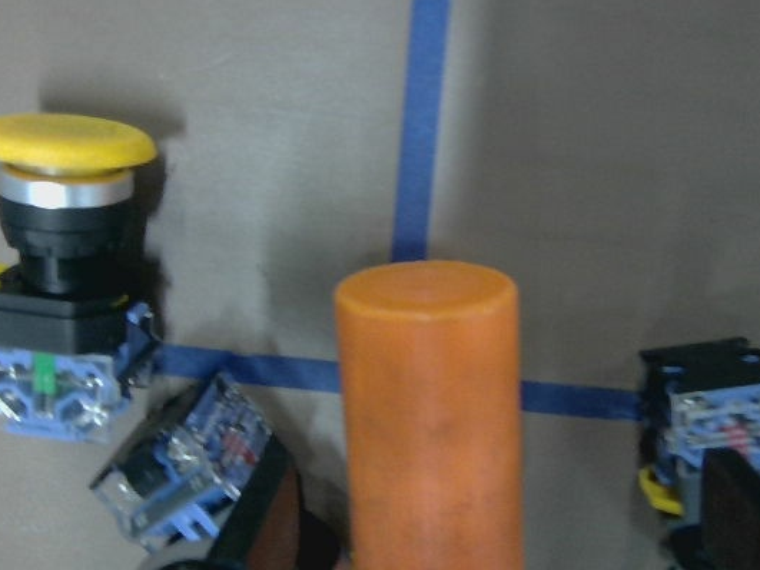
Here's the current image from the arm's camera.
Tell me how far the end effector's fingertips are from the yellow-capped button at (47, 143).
5.0 inches.
